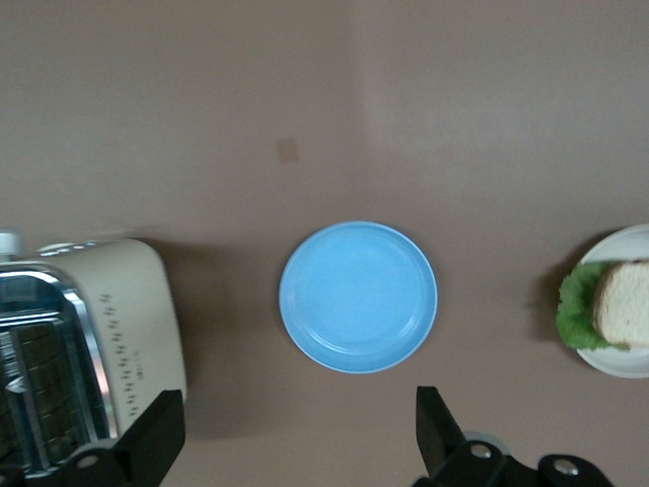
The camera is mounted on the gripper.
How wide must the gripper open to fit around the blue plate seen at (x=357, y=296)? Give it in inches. 7.9 inches
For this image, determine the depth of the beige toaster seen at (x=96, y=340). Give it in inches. 13.8 inches
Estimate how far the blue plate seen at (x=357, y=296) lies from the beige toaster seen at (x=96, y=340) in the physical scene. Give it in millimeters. 296 millimeters
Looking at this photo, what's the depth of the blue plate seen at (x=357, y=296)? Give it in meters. 0.513 meters
